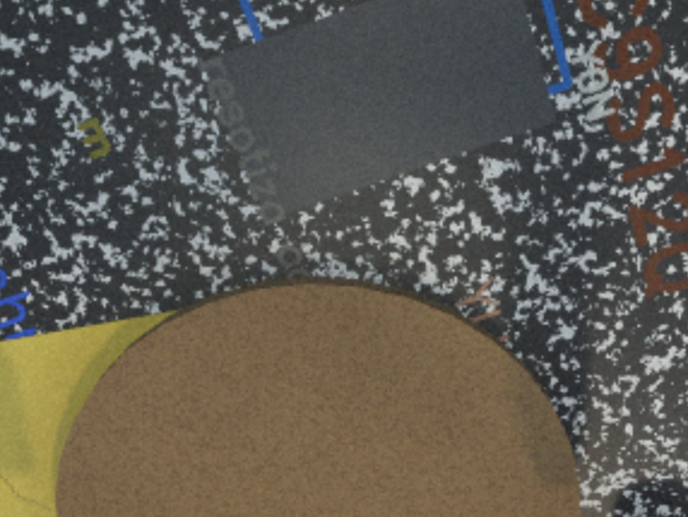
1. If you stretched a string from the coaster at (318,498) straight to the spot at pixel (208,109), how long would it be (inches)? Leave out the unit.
3.0
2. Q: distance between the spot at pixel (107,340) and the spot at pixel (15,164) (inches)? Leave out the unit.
1.4
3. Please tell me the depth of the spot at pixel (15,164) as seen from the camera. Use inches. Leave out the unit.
6.0
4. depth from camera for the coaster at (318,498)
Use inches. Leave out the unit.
6.6
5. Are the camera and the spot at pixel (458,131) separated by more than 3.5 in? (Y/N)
Y
